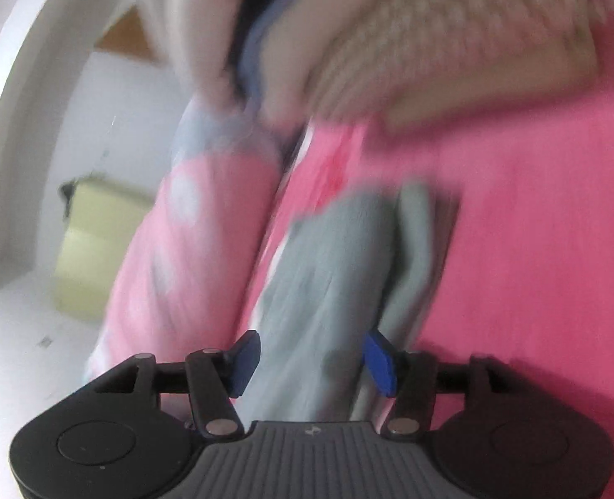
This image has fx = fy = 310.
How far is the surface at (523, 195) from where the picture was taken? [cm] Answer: 13.3 cm.
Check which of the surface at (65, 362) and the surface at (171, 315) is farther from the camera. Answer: The surface at (65, 362).
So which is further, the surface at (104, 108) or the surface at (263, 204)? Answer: The surface at (104, 108).
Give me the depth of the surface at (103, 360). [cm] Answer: 62.0 cm.
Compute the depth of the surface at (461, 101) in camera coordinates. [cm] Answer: 18.9 cm.
